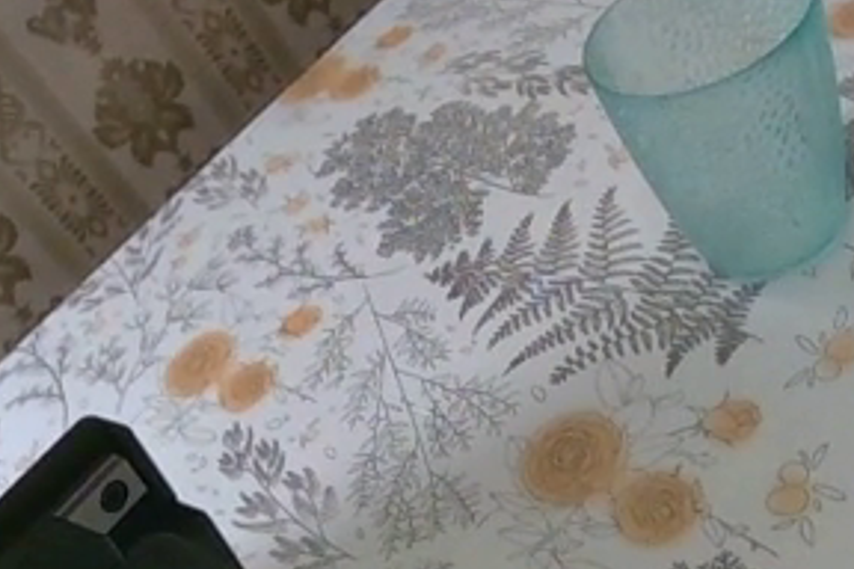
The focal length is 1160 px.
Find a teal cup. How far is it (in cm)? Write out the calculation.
Location: (722, 10)
Opposite edges: (639, 164), (833, 67)
Span in pixels = √((833 - 639)² + (164 - 67)²) = 217 px
Actual span ≈ 6.7 cm
Distance = focal length × actual span / span in pixels = 1160 × 6.7 / 217 = 35.8 cm
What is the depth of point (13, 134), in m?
0.687
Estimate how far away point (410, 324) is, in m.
0.498
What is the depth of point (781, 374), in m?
0.390
